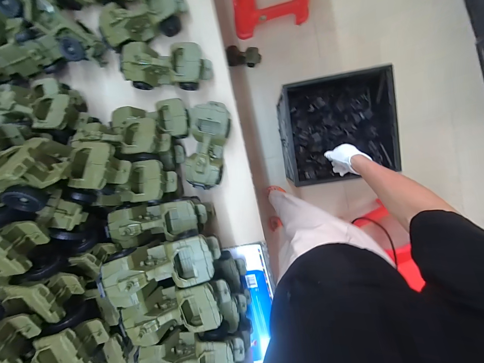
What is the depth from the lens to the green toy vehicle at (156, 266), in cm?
35.5
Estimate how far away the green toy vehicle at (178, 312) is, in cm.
37.2
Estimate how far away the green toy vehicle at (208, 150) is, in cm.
48.1
